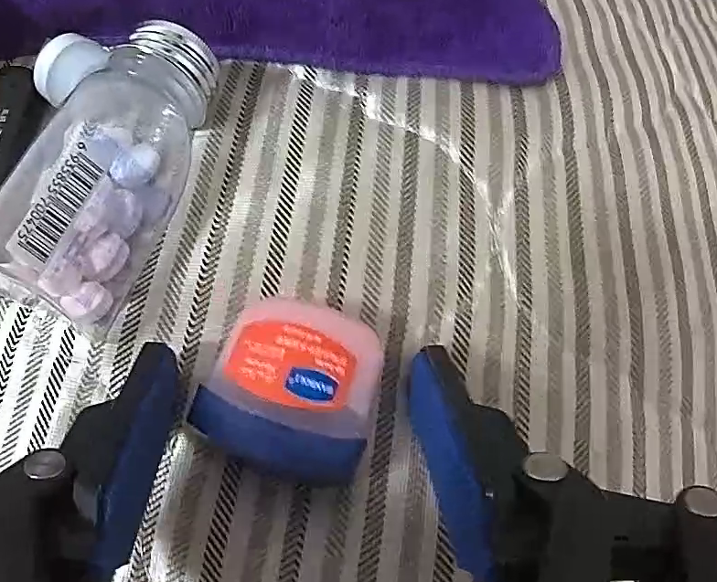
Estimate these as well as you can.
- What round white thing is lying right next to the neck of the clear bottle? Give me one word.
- Cap
- How far back from the lens is the point at (512, 333) in cm?
- 13.2 centimetres.
- Camera-to-point at (104, 539) range in cm?
- 6.8 centimetres.
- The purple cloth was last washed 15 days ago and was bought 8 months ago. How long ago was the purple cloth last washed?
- The purple cloth was last washed 15 days ago.
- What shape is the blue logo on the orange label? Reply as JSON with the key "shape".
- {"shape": "oval"}
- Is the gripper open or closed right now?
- It's open
